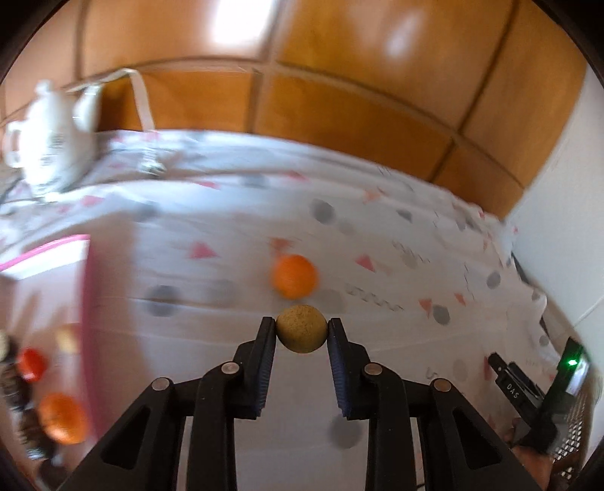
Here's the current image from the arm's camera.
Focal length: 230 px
From the viewpoint of this photo, pixel (x=352, y=389) is 6.8 cm away.
The distance separating pixel (x=352, y=389) and the orange at (x=293, y=276) is roughly 12.7 cm.
Checking the small yellow fruit at (x=301, y=329) against pixel (x=432, y=95), the farther from the camera turns out to be pixel (x=432, y=95).
Relative to the camera, pixel (x=375, y=79) sits at a depth of 27.0 cm.
Of the orange at (x=293, y=276) and the cloth at (x=377, y=241), the lower depth value goes to the orange.
The estimated depth of pixel (x=353, y=107) from the camera is 31.3 cm.
